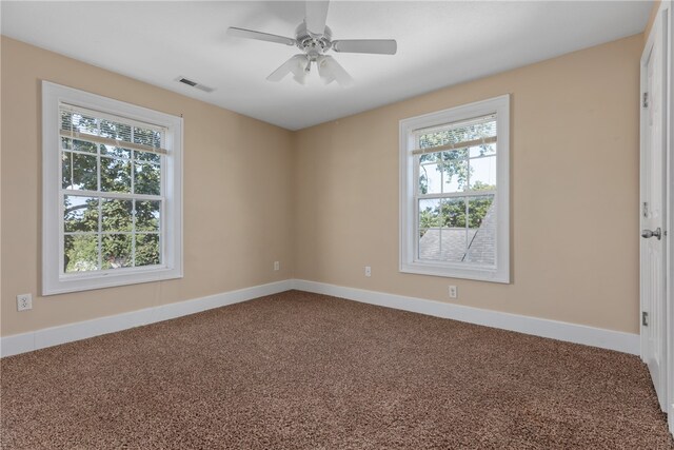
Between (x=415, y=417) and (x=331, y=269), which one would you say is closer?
(x=415, y=417)

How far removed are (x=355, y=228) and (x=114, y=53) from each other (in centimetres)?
293

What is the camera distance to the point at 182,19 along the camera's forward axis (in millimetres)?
2232

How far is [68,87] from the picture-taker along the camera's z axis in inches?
107

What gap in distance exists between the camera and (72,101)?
9.04 ft

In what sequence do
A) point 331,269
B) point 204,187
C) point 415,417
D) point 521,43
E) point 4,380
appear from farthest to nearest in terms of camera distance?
point 331,269, point 204,187, point 521,43, point 4,380, point 415,417

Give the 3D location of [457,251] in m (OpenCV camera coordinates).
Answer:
(1.25, 0.27, 3.39)

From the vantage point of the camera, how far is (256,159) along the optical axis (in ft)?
14.2

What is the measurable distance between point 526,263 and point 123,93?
13.1 feet

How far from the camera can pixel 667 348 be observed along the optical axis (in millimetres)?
1555

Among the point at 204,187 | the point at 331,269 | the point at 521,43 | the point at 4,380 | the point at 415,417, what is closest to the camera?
the point at 415,417

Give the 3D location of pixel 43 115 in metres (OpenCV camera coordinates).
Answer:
(-2.32, -0.87, 2.59)

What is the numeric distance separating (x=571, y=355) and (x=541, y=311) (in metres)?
0.49

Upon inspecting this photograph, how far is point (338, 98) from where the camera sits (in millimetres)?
3631

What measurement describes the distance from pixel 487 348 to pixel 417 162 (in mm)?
2045

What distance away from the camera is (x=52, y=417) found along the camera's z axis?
164 cm

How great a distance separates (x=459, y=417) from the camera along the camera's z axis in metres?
1.63

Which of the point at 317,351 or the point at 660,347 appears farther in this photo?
the point at 317,351

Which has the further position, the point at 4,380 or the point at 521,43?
the point at 521,43

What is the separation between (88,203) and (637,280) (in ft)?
14.8

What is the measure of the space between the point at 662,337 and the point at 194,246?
3811mm

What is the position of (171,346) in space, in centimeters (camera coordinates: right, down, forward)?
(-133, 97, 262)

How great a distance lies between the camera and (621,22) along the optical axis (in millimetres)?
2275
